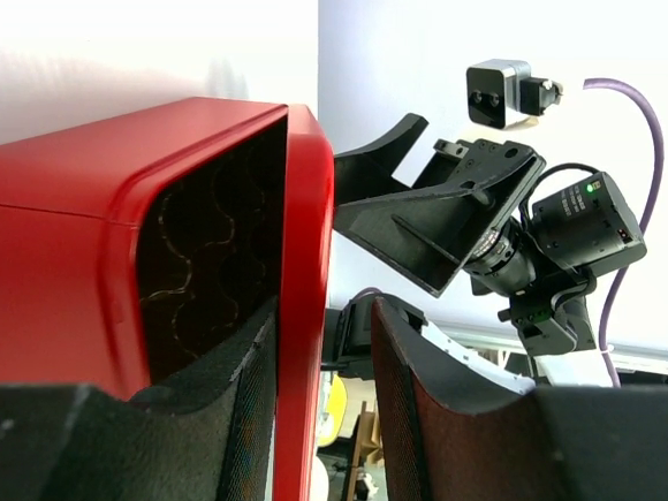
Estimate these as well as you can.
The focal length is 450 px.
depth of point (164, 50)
roughly 0.218 m
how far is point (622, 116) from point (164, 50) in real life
roughly 0.627 m
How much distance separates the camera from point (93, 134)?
roughly 0.158 m
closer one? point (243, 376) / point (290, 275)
point (243, 376)
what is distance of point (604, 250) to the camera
roughly 0.313 m
